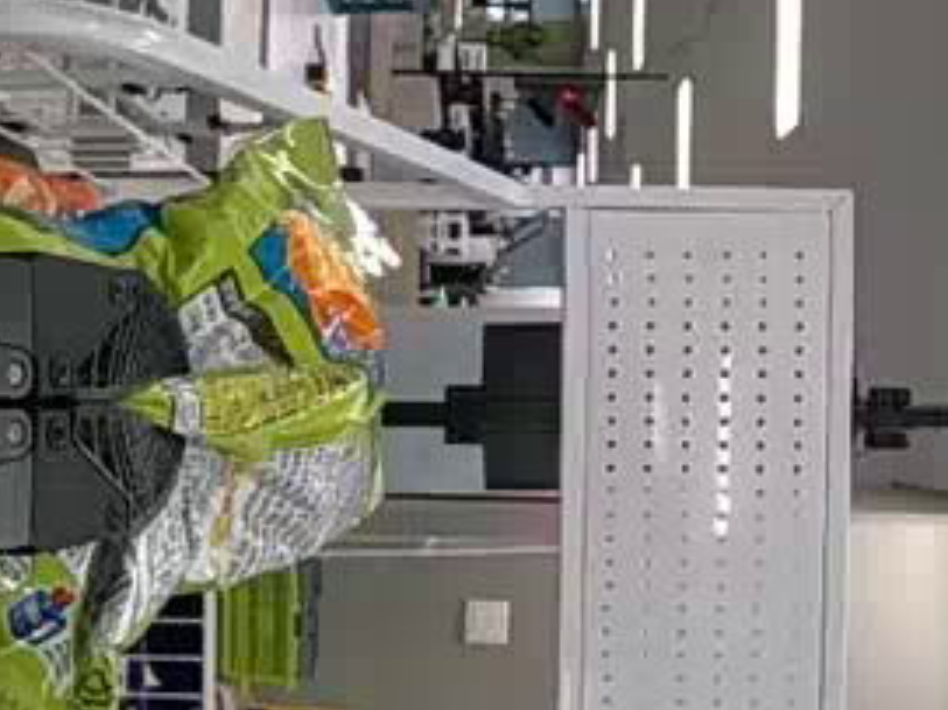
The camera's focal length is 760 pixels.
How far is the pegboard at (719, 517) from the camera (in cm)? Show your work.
Real span ≈ 18.4 cm
Opposite edges: (568, 517), (844, 517)
Apparent span = 844 - 568 = 276 px
Distance = focal length * real span / apparent span = 760 * 18.4 / 276 = 50.7 cm
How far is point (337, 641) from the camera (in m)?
2.237
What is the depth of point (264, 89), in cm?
32.9
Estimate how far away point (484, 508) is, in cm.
224.1
